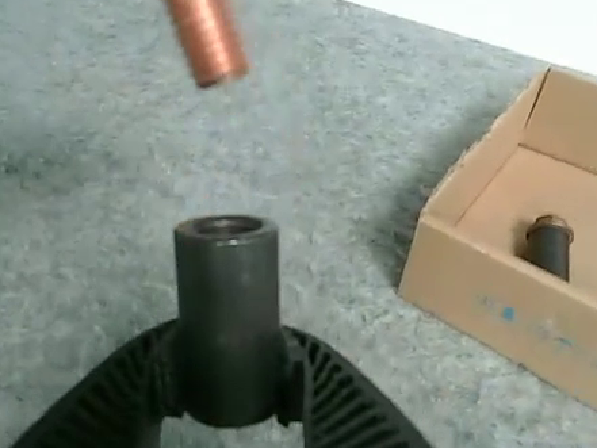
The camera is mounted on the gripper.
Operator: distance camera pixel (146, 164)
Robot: 33.3 centimeters
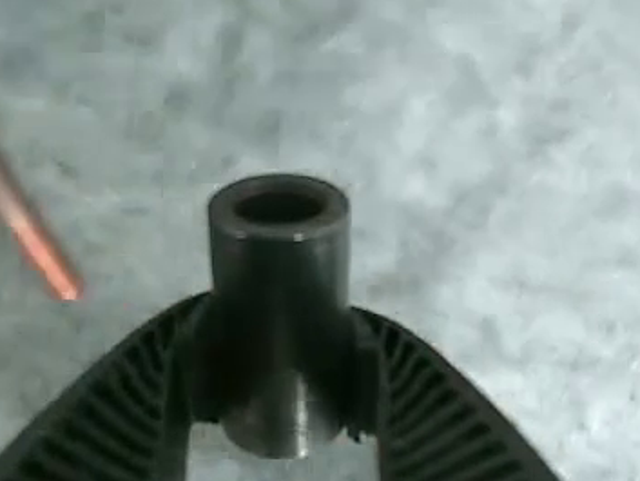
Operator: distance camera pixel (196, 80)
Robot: 21.9 centimeters
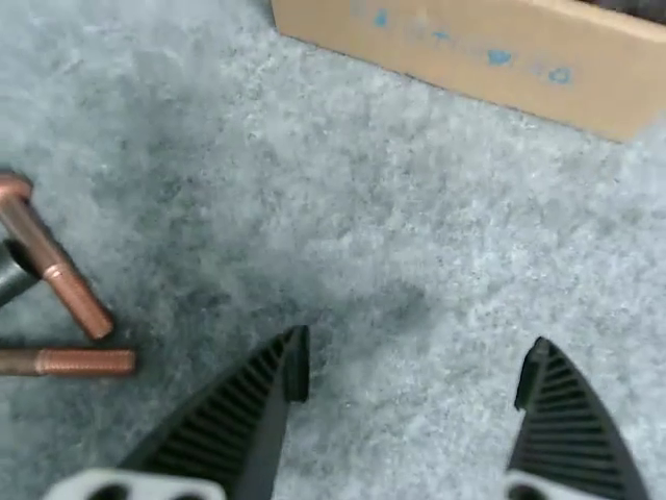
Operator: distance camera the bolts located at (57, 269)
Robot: 15.9 centimeters
